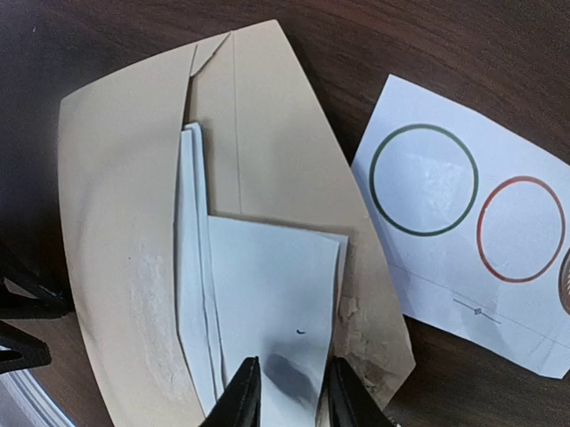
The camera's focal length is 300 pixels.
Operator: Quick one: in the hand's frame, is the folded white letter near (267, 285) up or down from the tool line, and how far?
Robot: 28 millimeters up in the wrist view.
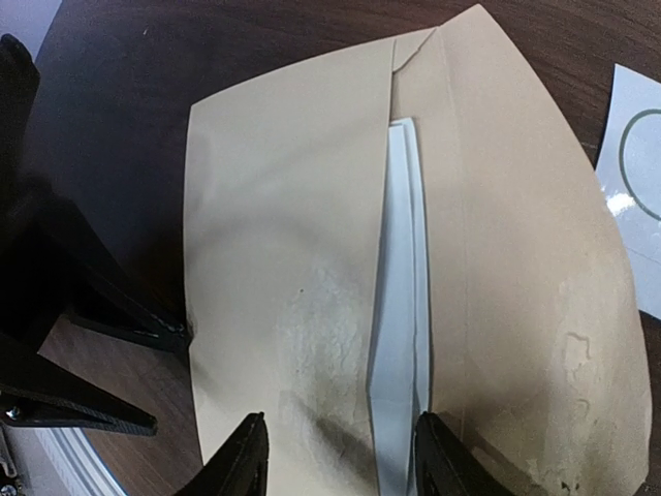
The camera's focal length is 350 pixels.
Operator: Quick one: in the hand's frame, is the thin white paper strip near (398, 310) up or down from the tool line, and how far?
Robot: 30 millimeters up in the wrist view.
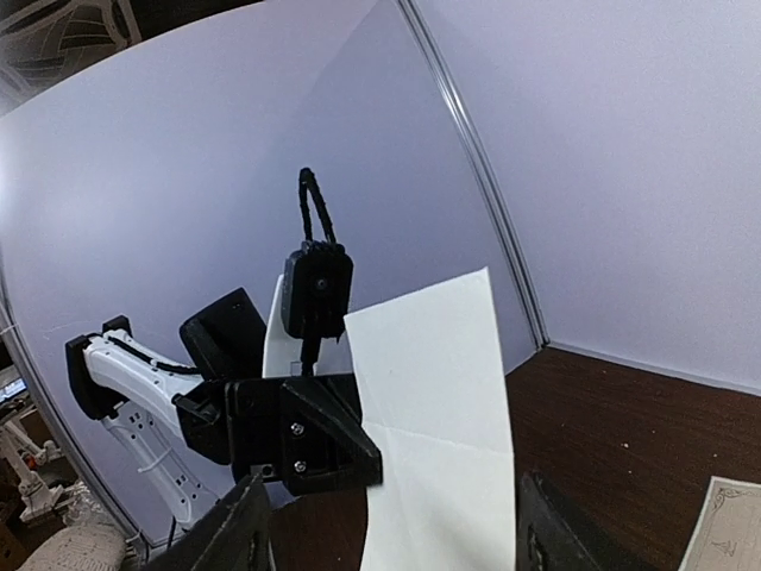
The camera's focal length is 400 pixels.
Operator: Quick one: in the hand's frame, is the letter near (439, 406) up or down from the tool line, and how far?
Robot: 6 millimeters up in the wrist view.
